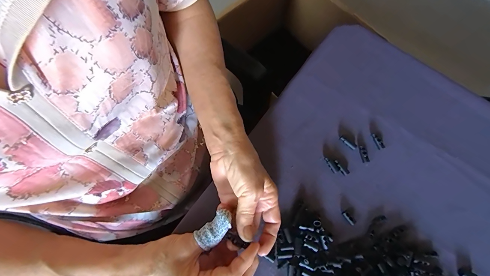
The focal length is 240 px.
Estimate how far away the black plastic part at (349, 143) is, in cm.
34.5
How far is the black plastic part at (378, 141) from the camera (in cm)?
34.8
